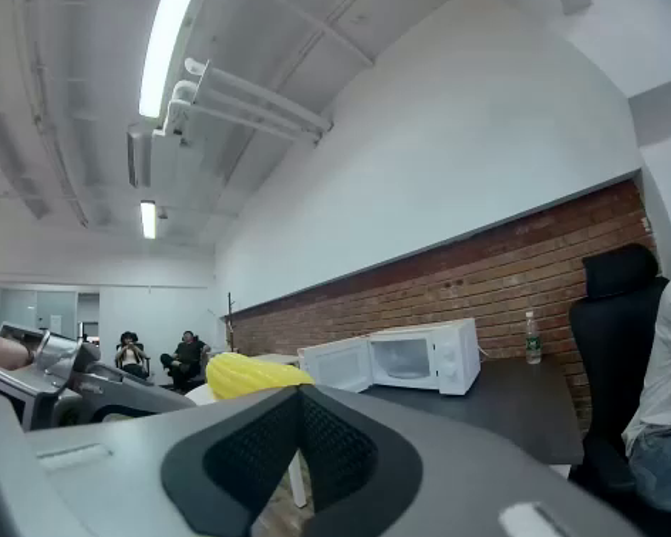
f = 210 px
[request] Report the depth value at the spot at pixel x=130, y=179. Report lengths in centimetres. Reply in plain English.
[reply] From the lens, the spot at pixel x=130, y=179 is about 165.2 centimetres away.
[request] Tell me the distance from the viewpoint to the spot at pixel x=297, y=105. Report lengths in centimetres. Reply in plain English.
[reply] Along the camera's viewing axis, the spot at pixel x=297, y=105 is 156.1 centimetres out.
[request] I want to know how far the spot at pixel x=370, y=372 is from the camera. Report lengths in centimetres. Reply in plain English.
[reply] The z-distance from the camera to the spot at pixel x=370, y=372 is 95.2 centimetres.
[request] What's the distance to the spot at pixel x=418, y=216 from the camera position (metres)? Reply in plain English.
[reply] Looking through the camera, the spot at pixel x=418, y=216 is about 1.231 metres away.
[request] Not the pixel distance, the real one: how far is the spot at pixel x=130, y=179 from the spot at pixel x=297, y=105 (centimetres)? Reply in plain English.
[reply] distance from the spot at pixel x=130, y=179 to the spot at pixel x=297, y=105 is roughly 196.0 centimetres
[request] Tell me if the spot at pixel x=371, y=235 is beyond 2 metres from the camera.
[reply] nope
